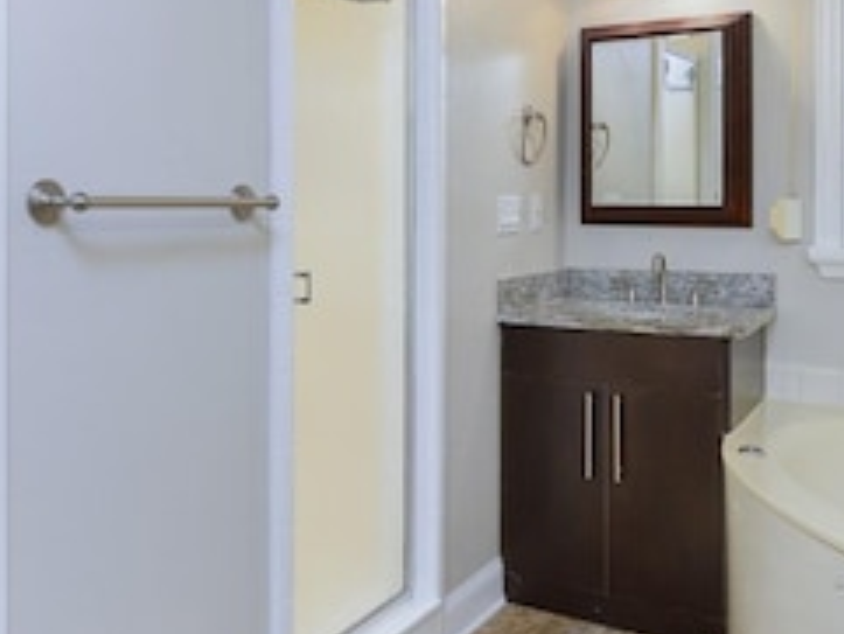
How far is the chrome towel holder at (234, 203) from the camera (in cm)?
146.4
